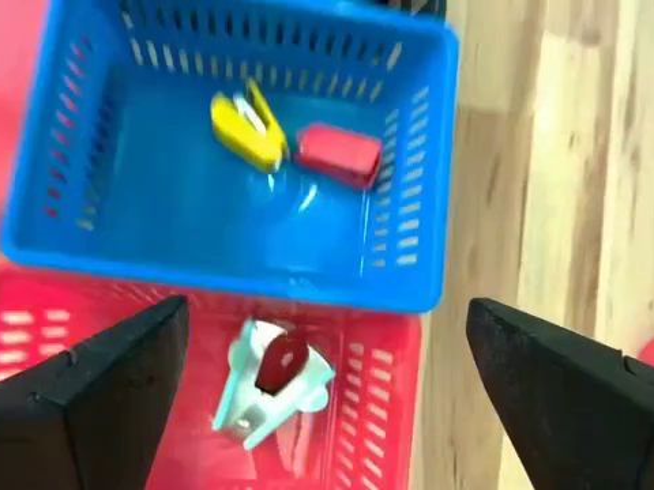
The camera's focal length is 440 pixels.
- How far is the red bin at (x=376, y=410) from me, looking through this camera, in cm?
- 17.8cm
